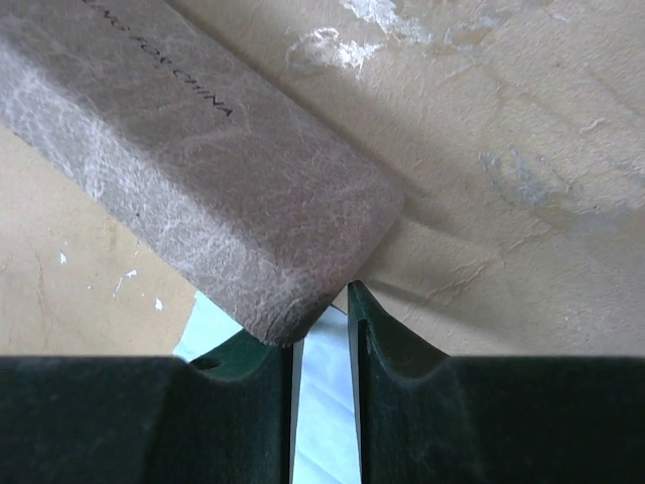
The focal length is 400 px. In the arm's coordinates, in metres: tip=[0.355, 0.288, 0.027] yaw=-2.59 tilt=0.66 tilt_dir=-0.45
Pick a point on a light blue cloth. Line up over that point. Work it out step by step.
Light blue cloth: pixel (326, 434)
Going straight down, the gripper lands at: (339, 275)
Gap right in the picture ≈ -0.008 m
Gap up in the picture ≈ -0.090 m
Picture right, in the arm's axes = (cos(yaw), sin(yaw)) = (cos(-2.59), sin(-2.59)) = (-0.852, -0.524)
Picture up, in the arm's axes = (-sin(yaw), cos(yaw)) = (0.524, -0.852)
Move = gap right * picture right + gap up * picture up = -0.008 * (-0.852, -0.524) + (-0.090) * (0.524, -0.852) = (-0.040, 0.081) m
Target = tip + move = (0.355, 0.288) + (-0.040, 0.081) = (0.315, 0.369) m
Distance to move = sqrt((-0.040)^2 + 0.081^2) = 0.090 m
Already lined up (within 0.02 m)? 0.090 >= 0.02, so no
